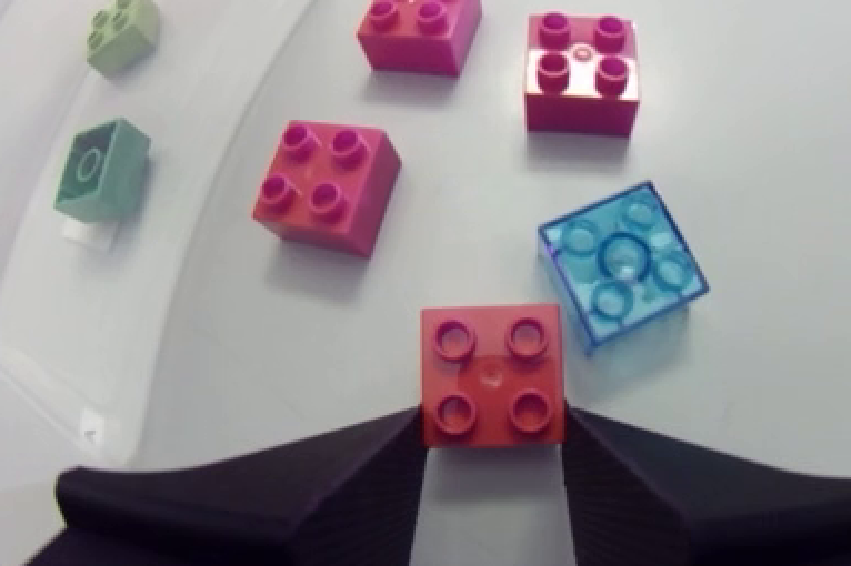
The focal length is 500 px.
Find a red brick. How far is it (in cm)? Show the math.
Position in the image: (494, 376)
Edges: (421, 376), (563, 376)
Apparent size = 563 − 421 = 142 px
Physical size ≈ 3.0 cm
Distance from the camera = focal length × physical size / apparent size = 500 × 3.0 / 142 = 10.6 cm
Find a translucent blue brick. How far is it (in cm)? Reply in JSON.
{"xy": [629, 260], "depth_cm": 11.5}
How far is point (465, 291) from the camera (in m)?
0.136
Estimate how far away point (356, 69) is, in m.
0.159
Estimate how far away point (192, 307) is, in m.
0.143
